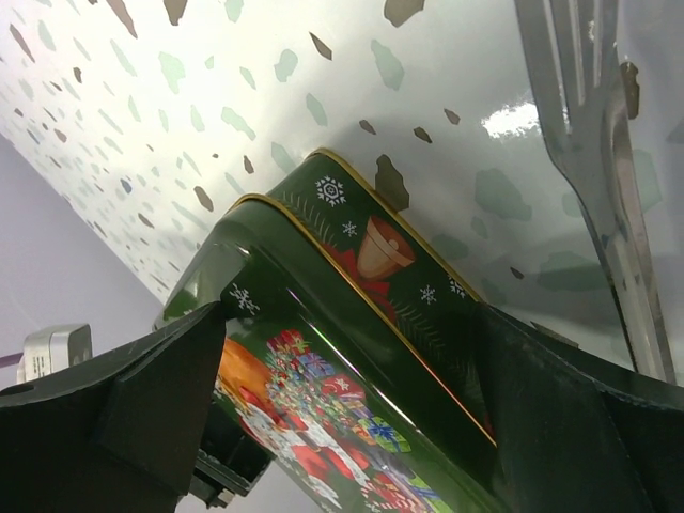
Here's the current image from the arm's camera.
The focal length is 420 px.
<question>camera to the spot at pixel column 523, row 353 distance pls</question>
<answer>10.3 cm</answer>
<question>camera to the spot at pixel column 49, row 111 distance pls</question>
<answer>30.1 cm</answer>
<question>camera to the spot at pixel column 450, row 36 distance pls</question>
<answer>9.8 cm</answer>
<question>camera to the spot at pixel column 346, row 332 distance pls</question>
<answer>12.5 cm</answer>
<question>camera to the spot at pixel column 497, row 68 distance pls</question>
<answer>9.7 cm</answer>
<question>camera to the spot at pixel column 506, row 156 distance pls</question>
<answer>11.1 cm</answer>
